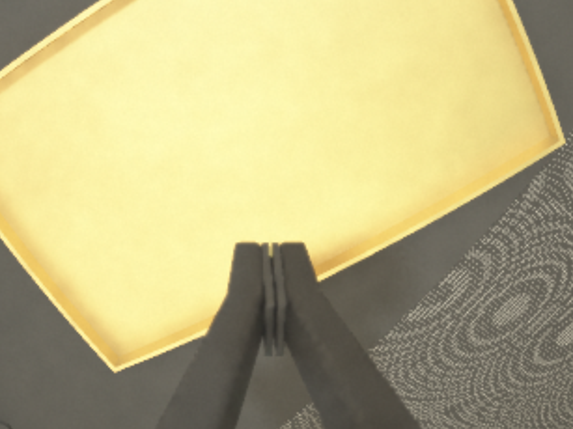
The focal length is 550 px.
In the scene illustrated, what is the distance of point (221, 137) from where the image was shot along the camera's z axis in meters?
0.27

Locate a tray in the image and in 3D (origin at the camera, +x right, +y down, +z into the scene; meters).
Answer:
(260, 101), at (-0.013, -0.055, 0.264)

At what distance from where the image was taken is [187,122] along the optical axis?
26.6 centimetres

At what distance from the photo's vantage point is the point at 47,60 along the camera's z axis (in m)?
0.25

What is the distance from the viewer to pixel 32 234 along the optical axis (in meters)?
0.29

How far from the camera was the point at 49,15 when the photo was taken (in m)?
0.24

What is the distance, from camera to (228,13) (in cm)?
24.4

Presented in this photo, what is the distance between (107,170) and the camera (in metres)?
0.28

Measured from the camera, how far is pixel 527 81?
268 mm
